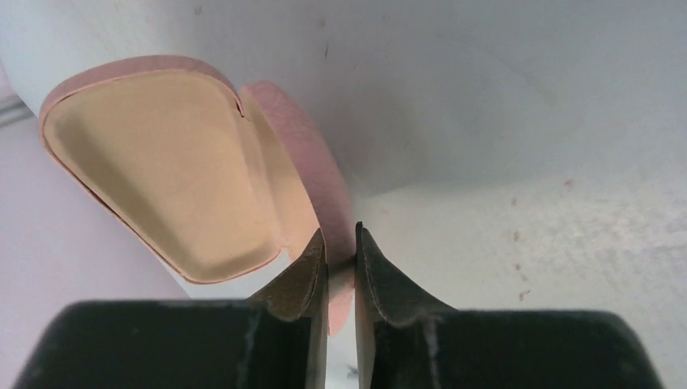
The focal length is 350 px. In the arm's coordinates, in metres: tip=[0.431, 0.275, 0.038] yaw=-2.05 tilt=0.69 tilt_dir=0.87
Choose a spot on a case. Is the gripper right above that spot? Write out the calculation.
Case: at (340, 243)
Where the gripper would land: (374, 204)
Offset right in the picture ≈ 0.013 m (measured in the arm's xy plane; from this camera angle, the point appears left of the landing spot)
Offset up in the picture ≈ 0.020 m (measured in the arm's xy plane; from this camera angle, the point appears below the landing spot)
Picture right, in the arm's axes = (cos(yaw), sin(yaw)) = (cos(-2.05), sin(-2.05)) = (-0.461, -0.887)
Picture up, in the arm's axes = (-sin(yaw), cos(yaw)) = (0.887, -0.461)
Move = offset right × picture right + offset up × picture up = 0.013 × (-0.461, -0.887) + 0.020 × (0.887, -0.461) = (0.012, -0.021) m
Target = tip + move = (0.431, 0.275) + (0.012, -0.021) = (0.443, 0.254) m
Distance to move = √(0.012² + (-0.021)²) = 0.024 m
Lined up (within 0.02 m)? 0.024 ≥ 0.02, so no
